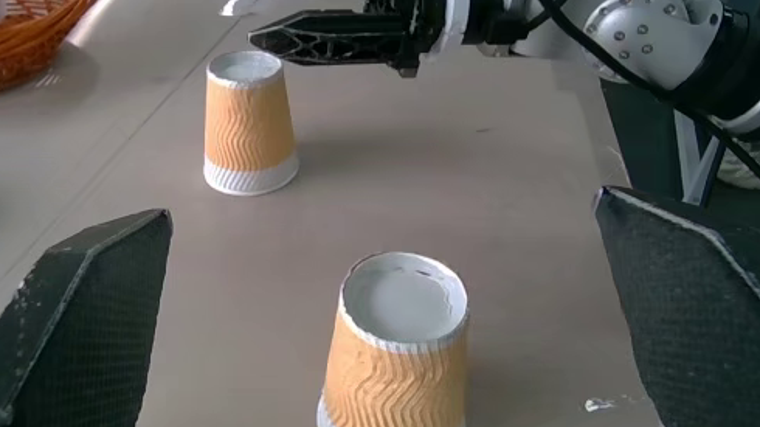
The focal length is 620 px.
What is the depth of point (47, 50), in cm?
54.3
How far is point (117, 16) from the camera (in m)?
0.678
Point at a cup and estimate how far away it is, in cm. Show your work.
Location: (391, 410)
Endpoints: (327, 369), (465, 373)
Size in the image = √((465 − 327)² + (373 − 369)²) = 138 px
Physical size ≈ 5.6 cm
Distance = focal length × physical size / size in the image = 620 × 5.6 / 138 = 25.2 cm
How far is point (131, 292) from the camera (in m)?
0.082
